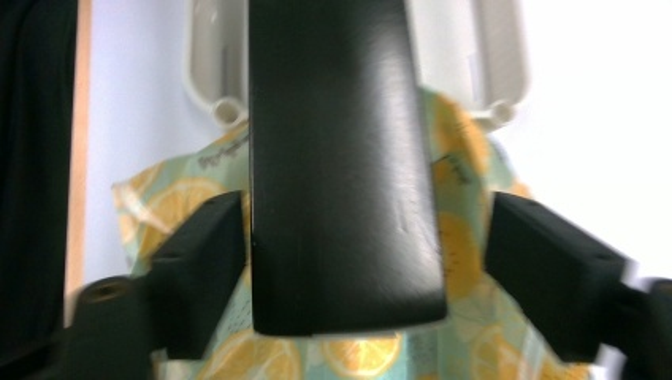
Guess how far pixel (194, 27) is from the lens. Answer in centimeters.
19.3 centimeters
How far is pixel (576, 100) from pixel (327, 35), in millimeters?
249 millimeters
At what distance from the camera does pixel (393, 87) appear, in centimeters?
9.2 centimeters
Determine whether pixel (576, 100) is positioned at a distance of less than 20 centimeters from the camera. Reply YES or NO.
NO
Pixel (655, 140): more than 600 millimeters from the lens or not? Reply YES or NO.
NO
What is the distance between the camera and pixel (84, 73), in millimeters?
211 millimeters
